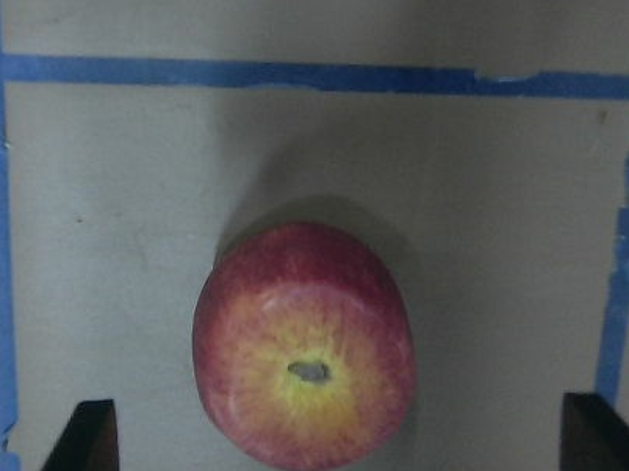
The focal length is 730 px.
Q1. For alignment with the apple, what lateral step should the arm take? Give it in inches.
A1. left: 0.2in

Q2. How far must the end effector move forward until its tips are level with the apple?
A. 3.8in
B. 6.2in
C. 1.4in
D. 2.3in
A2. D. 2.3in

